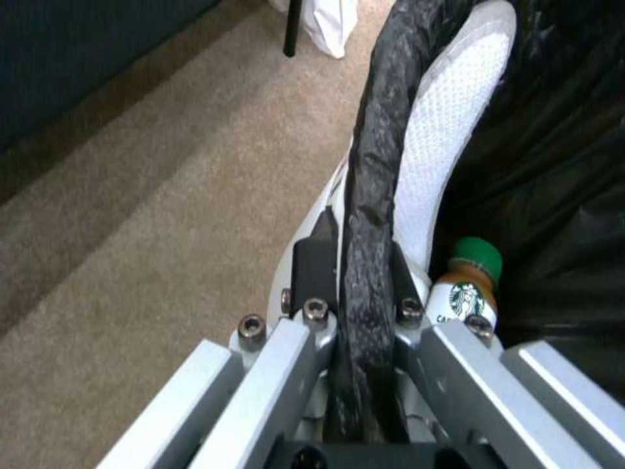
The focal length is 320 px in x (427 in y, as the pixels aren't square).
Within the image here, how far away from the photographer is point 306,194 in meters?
0.551

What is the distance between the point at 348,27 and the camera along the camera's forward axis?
0.644 metres

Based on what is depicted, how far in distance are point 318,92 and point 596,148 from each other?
52.3 cm

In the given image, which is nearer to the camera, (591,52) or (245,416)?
(245,416)

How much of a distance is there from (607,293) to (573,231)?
0.035m

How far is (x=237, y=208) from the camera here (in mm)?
507

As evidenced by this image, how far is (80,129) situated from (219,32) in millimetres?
302

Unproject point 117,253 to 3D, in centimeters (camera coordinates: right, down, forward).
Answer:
(-26.7, 2.0, 43.4)

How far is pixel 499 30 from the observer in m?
0.140

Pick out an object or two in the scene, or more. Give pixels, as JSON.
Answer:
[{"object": "bottle", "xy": [465, 294]}]

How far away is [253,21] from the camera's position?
692 mm

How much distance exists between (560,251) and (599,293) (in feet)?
0.095

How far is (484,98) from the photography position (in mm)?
149

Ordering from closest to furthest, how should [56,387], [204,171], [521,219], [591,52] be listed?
[591,52]
[521,219]
[56,387]
[204,171]

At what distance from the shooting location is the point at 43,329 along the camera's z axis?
0.379 m

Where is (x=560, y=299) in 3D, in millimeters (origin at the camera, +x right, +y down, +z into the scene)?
(178, 35, 226)

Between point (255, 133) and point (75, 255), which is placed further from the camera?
point (255, 133)

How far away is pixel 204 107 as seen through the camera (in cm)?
56.8
